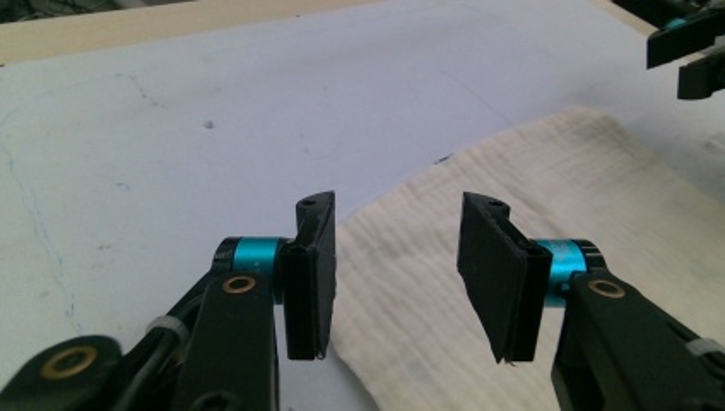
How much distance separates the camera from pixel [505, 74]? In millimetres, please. 328
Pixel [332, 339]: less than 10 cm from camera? No
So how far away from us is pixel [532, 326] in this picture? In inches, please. 3.0
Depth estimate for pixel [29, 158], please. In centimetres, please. 18.4
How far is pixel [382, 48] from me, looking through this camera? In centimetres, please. 31.1
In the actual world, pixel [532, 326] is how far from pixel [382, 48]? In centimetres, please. 28.4
